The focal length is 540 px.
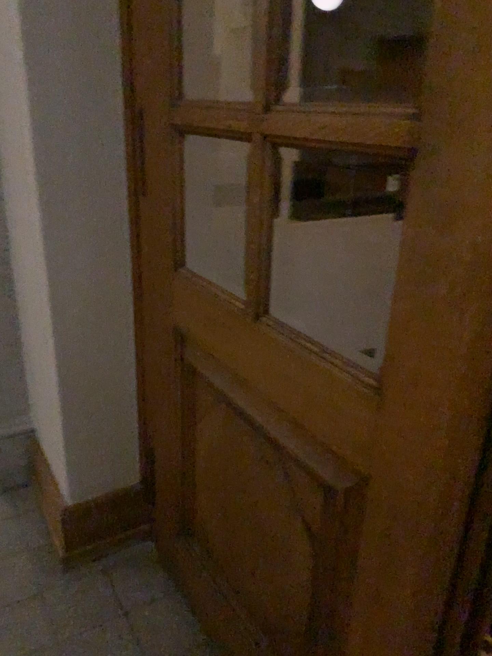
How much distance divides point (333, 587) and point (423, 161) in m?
0.75

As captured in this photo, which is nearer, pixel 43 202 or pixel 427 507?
pixel 427 507

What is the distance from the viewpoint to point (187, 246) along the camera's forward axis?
1.72m

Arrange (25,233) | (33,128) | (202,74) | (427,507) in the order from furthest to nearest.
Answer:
(25,233)
(202,74)
(33,128)
(427,507)

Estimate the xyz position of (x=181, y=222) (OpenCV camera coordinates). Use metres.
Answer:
(-0.16, -0.26, 1.41)

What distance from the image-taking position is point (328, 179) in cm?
256

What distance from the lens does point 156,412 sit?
1.64m

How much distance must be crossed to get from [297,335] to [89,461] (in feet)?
3.49

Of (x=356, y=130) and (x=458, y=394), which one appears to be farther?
(x=356, y=130)

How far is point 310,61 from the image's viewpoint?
2.38 m

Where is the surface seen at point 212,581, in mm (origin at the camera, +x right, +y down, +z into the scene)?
(-88, 712, 1478)

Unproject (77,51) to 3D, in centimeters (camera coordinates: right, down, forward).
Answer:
(-42, -67, 134)

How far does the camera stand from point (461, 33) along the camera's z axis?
1.92 ft

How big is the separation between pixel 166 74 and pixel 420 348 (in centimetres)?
88

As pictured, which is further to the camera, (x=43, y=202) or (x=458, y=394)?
(x=43, y=202)

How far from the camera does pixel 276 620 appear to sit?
1207 mm

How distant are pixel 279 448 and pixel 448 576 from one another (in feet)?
1.30

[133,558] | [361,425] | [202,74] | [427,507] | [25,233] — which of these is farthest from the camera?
[133,558]

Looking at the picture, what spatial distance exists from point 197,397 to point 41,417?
834 millimetres

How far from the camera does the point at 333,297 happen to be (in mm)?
2770

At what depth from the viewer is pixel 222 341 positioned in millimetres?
1184

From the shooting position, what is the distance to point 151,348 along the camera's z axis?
1597mm

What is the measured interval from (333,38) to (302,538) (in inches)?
85.5
